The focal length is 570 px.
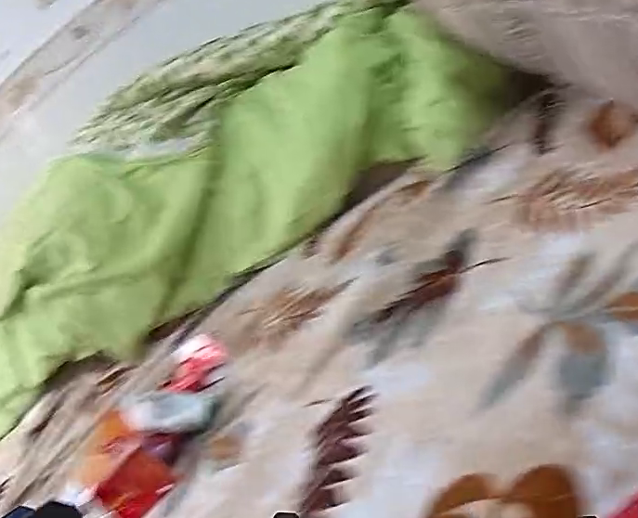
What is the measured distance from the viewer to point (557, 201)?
0.518 meters

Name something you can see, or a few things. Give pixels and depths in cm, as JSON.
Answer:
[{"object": "wrappers", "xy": [157, 441], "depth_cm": 52.9}]

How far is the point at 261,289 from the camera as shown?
77.8cm

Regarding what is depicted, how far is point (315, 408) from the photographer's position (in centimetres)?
46.4

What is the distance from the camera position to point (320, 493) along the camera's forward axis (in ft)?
1.201

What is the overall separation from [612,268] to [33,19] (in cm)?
118.1

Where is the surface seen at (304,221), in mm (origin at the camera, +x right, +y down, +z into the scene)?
(-22, -55, 834)

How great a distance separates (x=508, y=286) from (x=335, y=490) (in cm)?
21.4

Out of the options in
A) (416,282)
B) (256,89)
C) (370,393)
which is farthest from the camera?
(256,89)

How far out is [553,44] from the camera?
0.584 metres

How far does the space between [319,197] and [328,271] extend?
17.9cm

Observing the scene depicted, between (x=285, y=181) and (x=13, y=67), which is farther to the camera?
(x=13, y=67)

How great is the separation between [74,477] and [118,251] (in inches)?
13.66

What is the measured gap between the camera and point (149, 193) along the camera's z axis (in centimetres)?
87.9

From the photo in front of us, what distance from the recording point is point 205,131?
2.945 feet

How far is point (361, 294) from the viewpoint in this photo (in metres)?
0.581

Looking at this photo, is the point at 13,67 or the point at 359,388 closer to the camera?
the point at 359,388

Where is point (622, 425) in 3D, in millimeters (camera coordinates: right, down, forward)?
(165, 88, 270)
